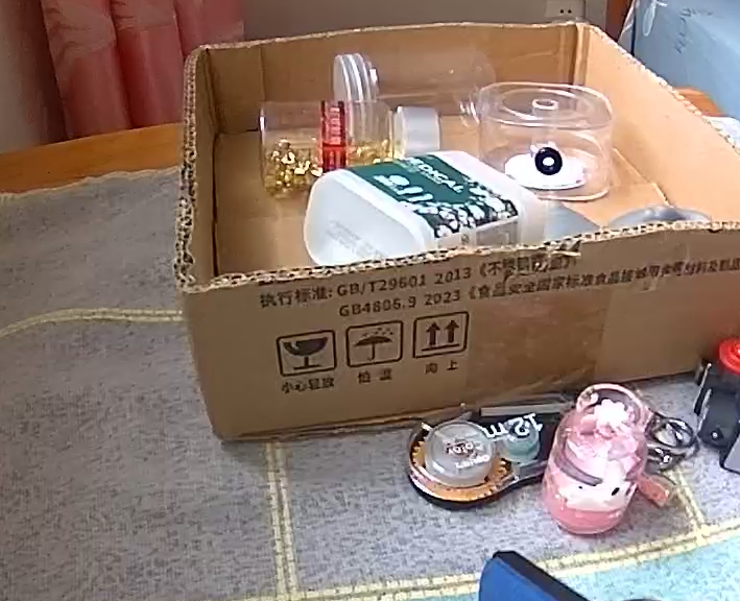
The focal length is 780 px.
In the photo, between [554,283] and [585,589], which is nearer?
[585,589]

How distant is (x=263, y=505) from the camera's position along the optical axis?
0.274 metres

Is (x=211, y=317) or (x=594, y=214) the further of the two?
(x=594, y=214)

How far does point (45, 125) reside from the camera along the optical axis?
730mm

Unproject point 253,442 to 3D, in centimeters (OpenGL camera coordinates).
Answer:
(-4.5, -5.5, -29.6)

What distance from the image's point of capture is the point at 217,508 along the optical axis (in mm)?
272

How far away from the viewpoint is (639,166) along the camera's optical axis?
432mm

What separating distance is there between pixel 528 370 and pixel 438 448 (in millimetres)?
48

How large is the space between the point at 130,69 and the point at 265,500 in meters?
0.558

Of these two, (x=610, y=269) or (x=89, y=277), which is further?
(x=89, y=277)

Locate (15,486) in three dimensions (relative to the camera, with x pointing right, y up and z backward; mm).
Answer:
(-137, -72, -274)

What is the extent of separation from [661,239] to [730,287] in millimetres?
48

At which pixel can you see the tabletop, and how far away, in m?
(76, 426), 0.298 m

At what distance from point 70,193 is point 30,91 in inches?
12.59

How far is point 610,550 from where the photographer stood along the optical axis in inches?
10.24

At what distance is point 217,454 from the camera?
291 millimetres

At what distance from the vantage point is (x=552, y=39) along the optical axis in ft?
1.574

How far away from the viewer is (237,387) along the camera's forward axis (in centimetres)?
27.6
